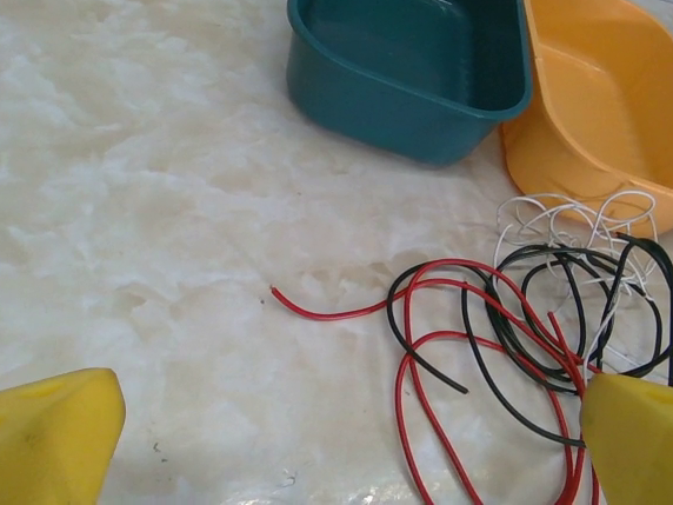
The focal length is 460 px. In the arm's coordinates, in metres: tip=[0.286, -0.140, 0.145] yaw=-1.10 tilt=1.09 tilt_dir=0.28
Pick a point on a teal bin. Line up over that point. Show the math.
Teal bin: at (410, 94)
Spot straight below the gripper: (249, 471)
Error right in the picture ≈ 0.056 m
Error up in the picture ≈ 0.183 m
Picture right, in the arm's axes = (cos(yaw), sin(yaw)) = (cos(-1.10), sin(-1.10)) = (0.454, -0.891)
Picture up, in the arm's axes = (-sin(yaw), cos(yaw)) = (0.891, 0.454)
Move = error right * picture right + error up * picture up = 0.056 * (0.454, -0.891) + 0.183 * (0.891, 0.454) = (0.188, 0.033) m
Target = tip + move = (0.286, -0.140) + (0.188, 0.033) = (0.474, -0.107) m
Length of the move = sqrt(0.188^2 + 0.033^2) = 0.191 m
Lined up already (within 0.02 m)? 0.191 >= 0.02, so no
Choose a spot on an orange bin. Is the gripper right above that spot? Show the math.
Orange bin: at (604, 117)
Spot straight below the gripper: (249, 471)
Error right in the picture ≈ 0.287 m
Error up in the picture ≈ 0.302 m
Picture right, in the arm's axes = (cos(yaw), sin(yaw)) = (cos(-1.10), sin(-1.10)) = (0.454, -0.891)
Picture up, in the arm's axes = (-sin(yaw), cos(yaw)) = (0.891, 0.454)
Move = error right * picture right + error up * picture up = 0.287 * (0.454, -0.891) + 0.302 * (0.891, 0.454) = (0.399, -0.119) m
Target = tip + move = (0.286, -0.140) + (0.399, -0.119) = (0.685, -0.259) m
Length of the move = sqrt(0.399^2 + (-0.119)^2) = 0.416 m
Lined up (within 0.02 m)? 0.416 >= 0.02, so no
